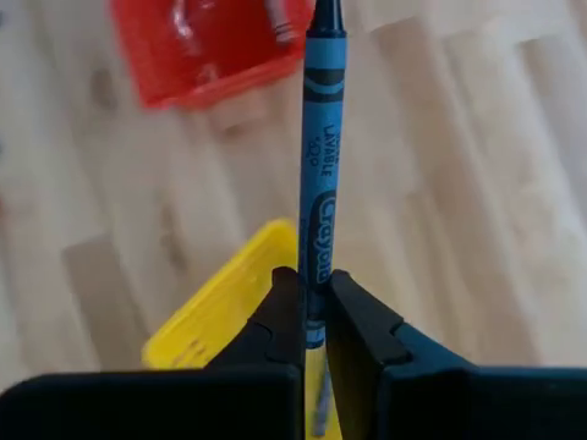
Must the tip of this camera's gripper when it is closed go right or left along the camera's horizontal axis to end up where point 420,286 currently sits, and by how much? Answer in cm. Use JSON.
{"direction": "right", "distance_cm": 8.0}

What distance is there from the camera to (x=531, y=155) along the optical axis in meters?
0.28

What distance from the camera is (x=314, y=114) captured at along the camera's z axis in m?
0.08

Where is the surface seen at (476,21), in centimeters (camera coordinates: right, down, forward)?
(12.9, -14.0, 28.0)

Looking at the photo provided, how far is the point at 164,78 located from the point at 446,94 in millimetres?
197

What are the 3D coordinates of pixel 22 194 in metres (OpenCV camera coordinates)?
(-0.201, -0.018, 0.286)

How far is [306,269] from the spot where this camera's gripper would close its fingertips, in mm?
14

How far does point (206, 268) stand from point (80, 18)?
0.21 meters

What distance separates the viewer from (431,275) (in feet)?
0.91

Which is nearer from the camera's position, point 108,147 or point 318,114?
point 318,114

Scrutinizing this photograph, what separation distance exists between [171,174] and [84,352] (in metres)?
0.14

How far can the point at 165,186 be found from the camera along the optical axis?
283mm

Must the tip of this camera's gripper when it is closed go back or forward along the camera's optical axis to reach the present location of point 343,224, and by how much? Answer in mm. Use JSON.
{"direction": "forward", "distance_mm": 170}

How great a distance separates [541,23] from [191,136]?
25.9 centimetres

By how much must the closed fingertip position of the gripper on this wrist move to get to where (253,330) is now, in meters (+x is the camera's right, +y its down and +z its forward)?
(-0.015, 0.001, -0.040)

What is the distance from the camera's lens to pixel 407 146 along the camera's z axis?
280mm

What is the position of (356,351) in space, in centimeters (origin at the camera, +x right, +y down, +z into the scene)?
(1.1, 2.3, 7.0)

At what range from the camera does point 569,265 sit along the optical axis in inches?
10.80

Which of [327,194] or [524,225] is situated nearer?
[327,194]

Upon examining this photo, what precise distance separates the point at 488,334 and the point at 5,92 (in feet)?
1.28

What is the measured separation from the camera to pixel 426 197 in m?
0.28

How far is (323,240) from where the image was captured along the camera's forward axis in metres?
0.10

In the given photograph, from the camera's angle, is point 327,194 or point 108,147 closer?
point 327,194

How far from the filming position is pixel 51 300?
0.929 feet

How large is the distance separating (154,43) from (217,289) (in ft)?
0.58
